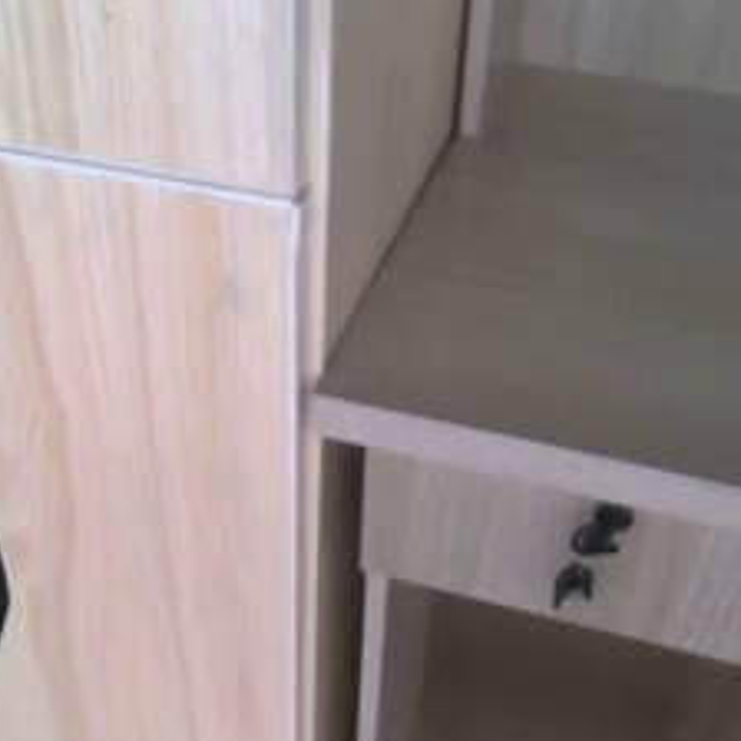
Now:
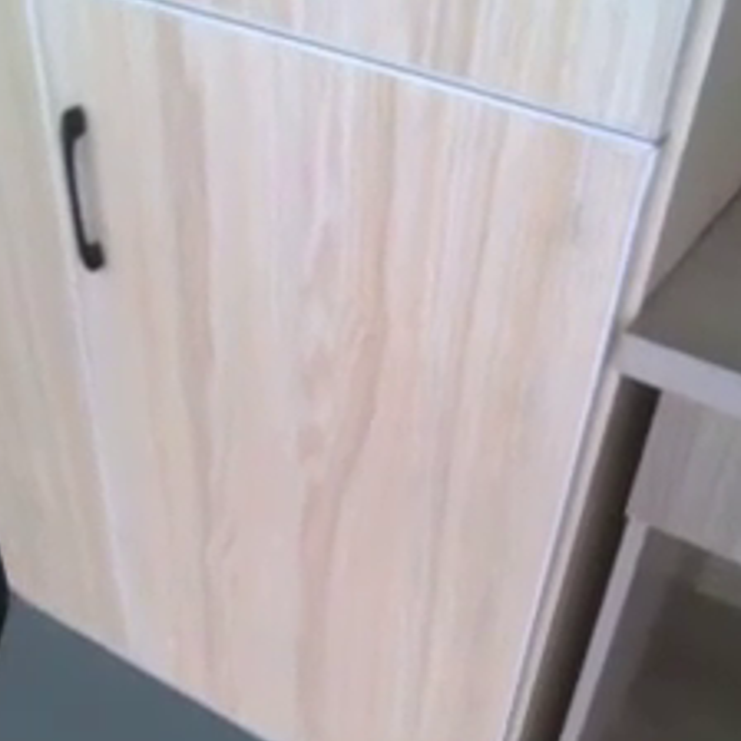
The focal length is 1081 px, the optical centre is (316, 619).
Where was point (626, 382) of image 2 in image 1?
[328, 443]
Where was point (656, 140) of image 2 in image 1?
[295, 196]
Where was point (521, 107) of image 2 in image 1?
[144, 177]
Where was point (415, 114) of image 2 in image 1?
[33, 196]
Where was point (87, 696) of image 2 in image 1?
out of view
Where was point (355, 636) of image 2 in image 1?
[121, 730]
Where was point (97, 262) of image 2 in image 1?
out of view
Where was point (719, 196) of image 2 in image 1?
[386, 226]
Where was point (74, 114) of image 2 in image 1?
out of view
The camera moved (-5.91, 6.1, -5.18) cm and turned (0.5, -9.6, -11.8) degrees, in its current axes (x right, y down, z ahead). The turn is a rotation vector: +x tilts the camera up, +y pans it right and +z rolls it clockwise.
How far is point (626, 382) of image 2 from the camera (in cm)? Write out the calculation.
Match in image 1: (328, 443)
Lens distortion: small
With the camera's turn undone = (328, 443) rotated by (-0.5, 9.6, 11.8) degrees = (546, 475)
Shift in y = 475 - 382 = 93 px
Pixels from centre = 475 - 619 = -144 px
Depth = (focal length * move down - pixels from centre * move ahead) / shift = (1081 * 6.1 - (-144) * (-5.18)) / 93 = (6594.1 - 745.92) / 93 = 5848.18 / 93 = 62.9 cm
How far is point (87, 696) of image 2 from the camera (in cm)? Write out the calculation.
Match in image 1: out of view, so can't triangulate
Depth ~ 120.9 cm
